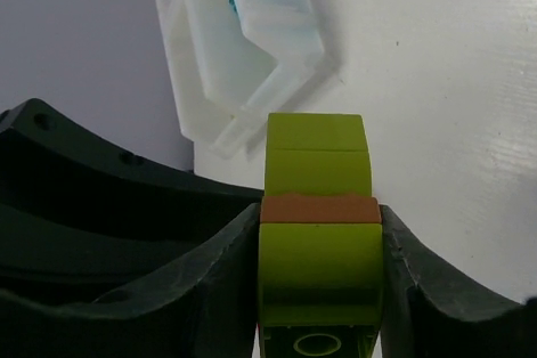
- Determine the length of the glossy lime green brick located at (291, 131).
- Maybe 0.031 m.
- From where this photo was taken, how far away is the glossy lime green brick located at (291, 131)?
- Roughly 0.143 m from the viewpoint.
